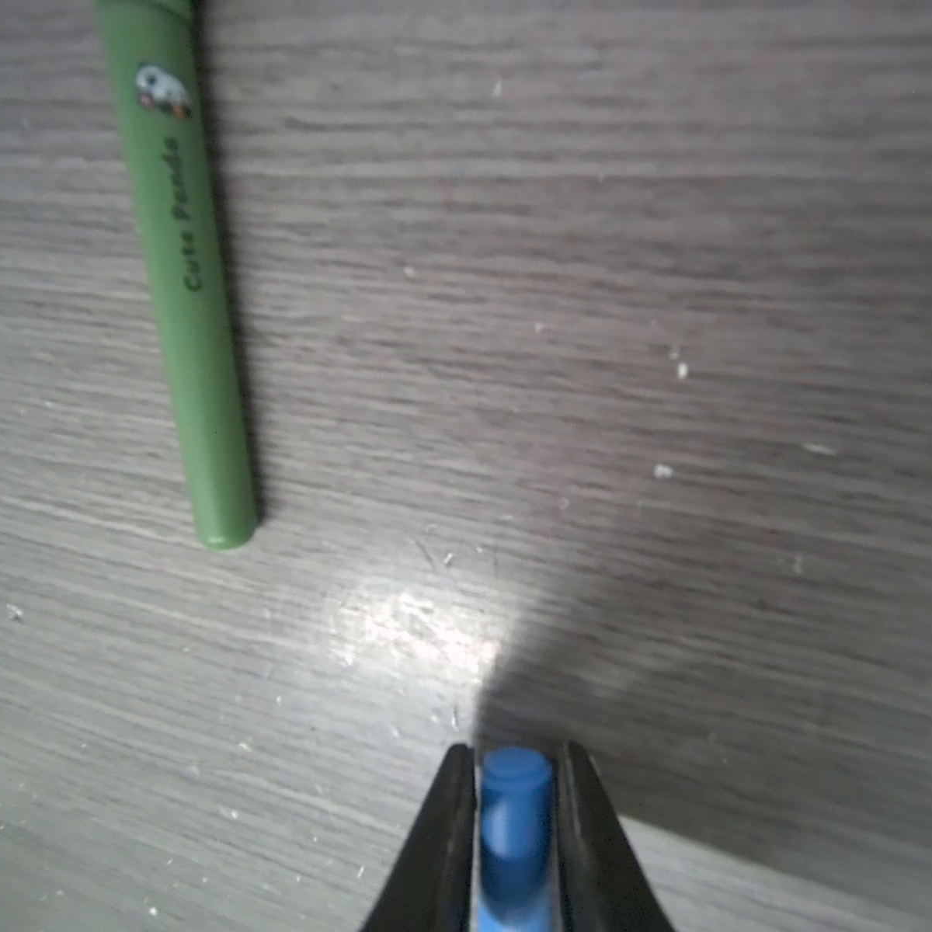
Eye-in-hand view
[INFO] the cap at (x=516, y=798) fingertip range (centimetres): 1.1
